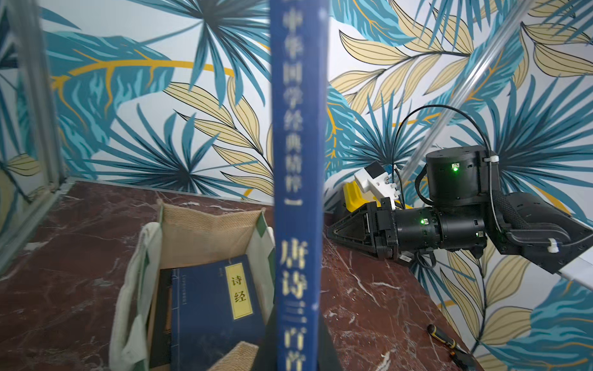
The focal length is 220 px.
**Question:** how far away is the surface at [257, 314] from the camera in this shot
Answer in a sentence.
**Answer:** From the look of it, the surface at [257, 314] is 35.6 centimetres from the camera.

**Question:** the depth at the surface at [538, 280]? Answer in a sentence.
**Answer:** The distance from the camera to the surface at [538, 280] comes out to 60.7 centimetres.

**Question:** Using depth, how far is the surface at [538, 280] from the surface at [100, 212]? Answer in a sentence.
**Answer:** The straight-line distance between the surface at [538, 280] and the surface at [100, 212] is 118.6 centimetres.

